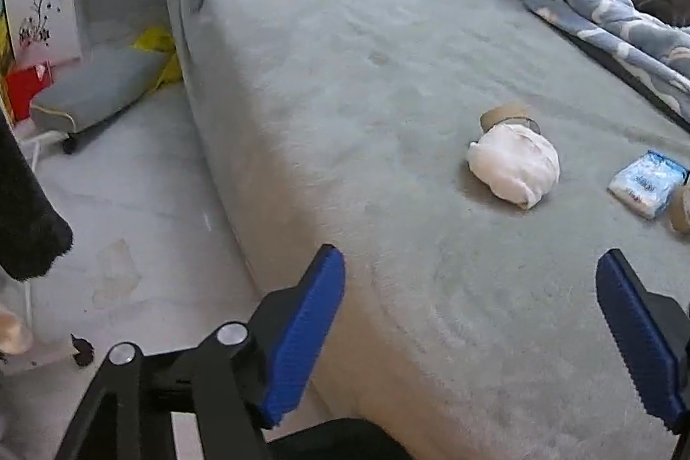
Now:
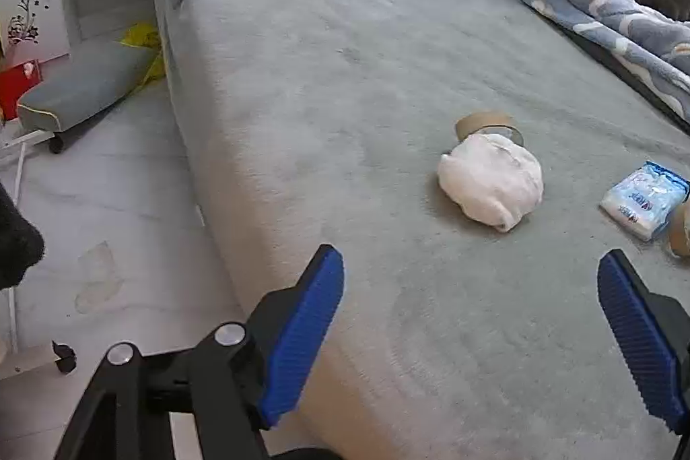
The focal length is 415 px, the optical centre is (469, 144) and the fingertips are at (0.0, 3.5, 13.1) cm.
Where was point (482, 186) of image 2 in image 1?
[508, 168]
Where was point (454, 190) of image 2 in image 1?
[483, 172]
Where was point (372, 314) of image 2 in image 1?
[416, 278]
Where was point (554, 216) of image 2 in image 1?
[569, 196]
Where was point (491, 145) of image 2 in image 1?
[514, 133]
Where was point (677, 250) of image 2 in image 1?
[678, 227]
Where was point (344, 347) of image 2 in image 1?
[389, 310]
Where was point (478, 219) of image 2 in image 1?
[504, 198]
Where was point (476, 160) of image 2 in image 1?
[502, 146]
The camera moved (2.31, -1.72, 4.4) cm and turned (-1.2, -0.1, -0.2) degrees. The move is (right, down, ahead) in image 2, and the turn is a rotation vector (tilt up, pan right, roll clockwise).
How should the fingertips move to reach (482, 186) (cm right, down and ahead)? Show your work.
Match in image 1: (508, 168)
Lens distortion: small
Without the rotation = (508, 168) rotated by (1.2, 0.1, 0.2) degrees = (509, 159)
Disparity in x = 509 - 482 = 27 px
Pixels from centre = 509 - 469 = 40 px
Depth = (focal length * move right - pixels from centre * move ahead) / disparity = (415 * 2.31 - 40 * 4.4) / 27 = (958.65 - 176) / 27 = 782.65 / 27 = 29.0 cm
Right of the camera = (x - centre x) * depth / focal length = (482 - 469) * 29.0 / 415 = 0.9 cm
Down from the camera = (y - centre y) * depth / focal length = (186 - 144) * 29.0 / 415 = 2.9 cm
Offset = (right, down, depth) - fingertips = (0.9, 2.9, 29.0) - (0.0, 3.5, 13.1) = (0.9, -0.6, 15.9) cm
Would closing now pinch that exact spot? no
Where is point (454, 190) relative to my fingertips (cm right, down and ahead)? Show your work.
Match in image 1: (483, 172)
Lens distortion: small
Without the rotation = (483, 172) rotated by (1.2, 0.1, 0.2) degrees = (484, 163)
Disparity in x = 484 - 454 = 30 px
Pixels from centre = 484 - 469 = 15 px
Depth = (focal length * move right - pixels from centre * move ahead) / disparity = (415 * 2.31 - 15 * 4.4) / 30 = (958.65 - 66) / 30 = 892.65 / 30 = 29.8 cm
Right of the camera = (x - centre x) * depth / focal length = (454 - 469) * 29.8 / 415 = -1.1 cm
Down from the camera = (y - centre y) * depth / focal length = (190 - 144) * 29.8 / 415 = 3.3 cm
Offset = (right, down, depth) - fingertips = (-1.1, 3.3, 29.8) - (0.0, 3.5, 13.1) = (-1.1, -0.2, 16.7) cm
Would closing now pinch that exact spot? no
